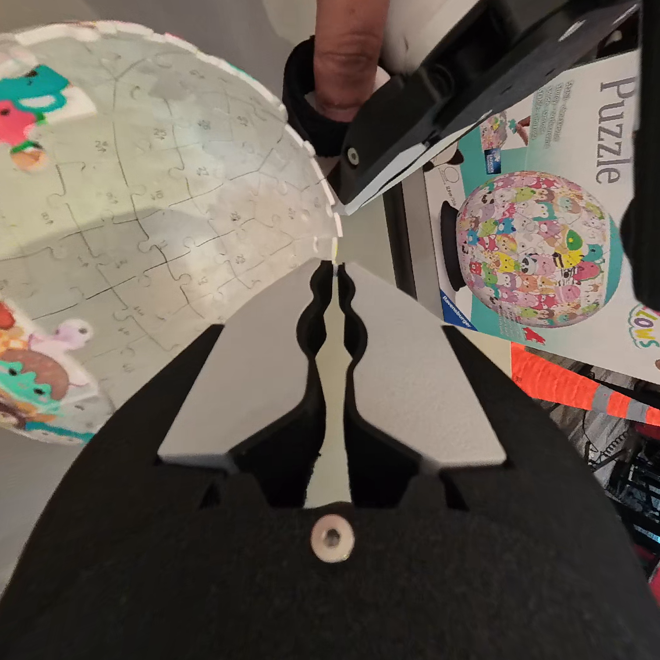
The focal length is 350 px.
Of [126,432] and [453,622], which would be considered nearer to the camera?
[453,622]

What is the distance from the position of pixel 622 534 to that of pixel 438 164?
0.887 ft

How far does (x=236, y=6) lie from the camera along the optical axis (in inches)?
6.76

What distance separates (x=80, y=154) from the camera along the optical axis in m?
0.087

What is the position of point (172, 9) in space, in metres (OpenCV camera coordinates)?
(-0.076, -0.157, 0.157)

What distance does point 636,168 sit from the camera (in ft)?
0.264

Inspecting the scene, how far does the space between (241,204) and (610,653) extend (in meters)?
0.160

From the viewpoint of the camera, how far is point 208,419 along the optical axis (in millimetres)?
72

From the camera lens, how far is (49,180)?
0.263ft

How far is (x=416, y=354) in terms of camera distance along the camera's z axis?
0.282 feet

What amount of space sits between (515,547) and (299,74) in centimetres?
14.0

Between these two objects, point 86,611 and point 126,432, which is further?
point 126,432

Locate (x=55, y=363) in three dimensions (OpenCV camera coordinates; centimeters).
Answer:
(-5.8, 0.6, 7.8)

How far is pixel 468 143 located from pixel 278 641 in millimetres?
280

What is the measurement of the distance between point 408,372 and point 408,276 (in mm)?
236

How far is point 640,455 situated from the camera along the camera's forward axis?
4.356 m

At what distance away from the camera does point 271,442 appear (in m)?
0.068

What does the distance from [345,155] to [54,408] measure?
0.108 m

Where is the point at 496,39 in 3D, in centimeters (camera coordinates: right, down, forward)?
(4.1, -7.1, 7.8)

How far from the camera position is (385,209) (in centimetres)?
26.9
